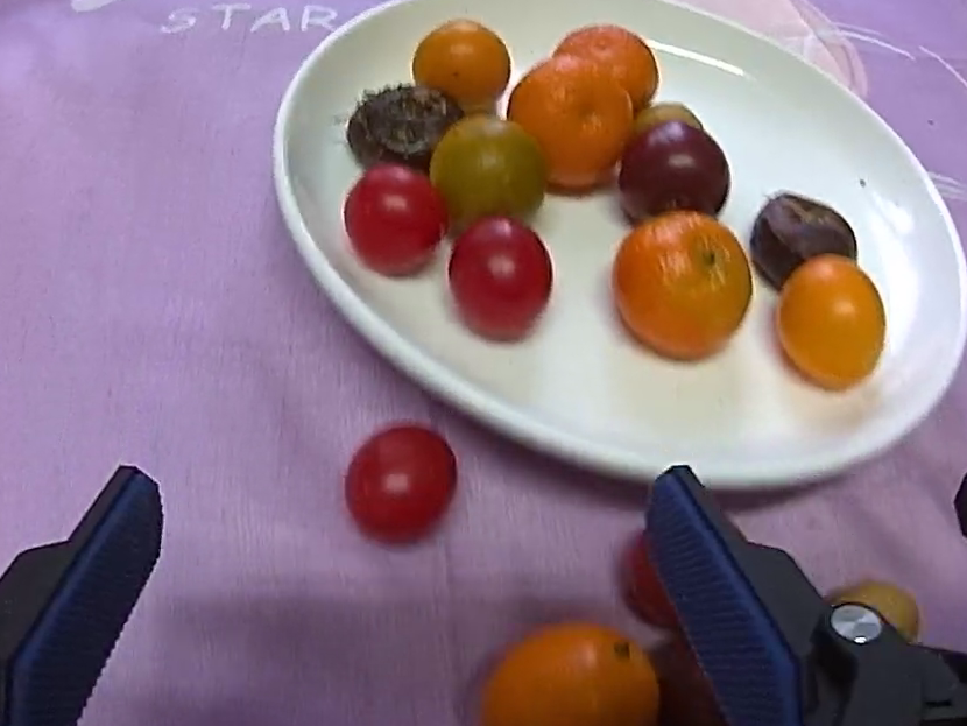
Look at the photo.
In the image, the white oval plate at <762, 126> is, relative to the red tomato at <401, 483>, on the right.
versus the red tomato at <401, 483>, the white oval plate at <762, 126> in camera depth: farther
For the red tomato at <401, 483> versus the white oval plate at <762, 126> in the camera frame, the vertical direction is down.
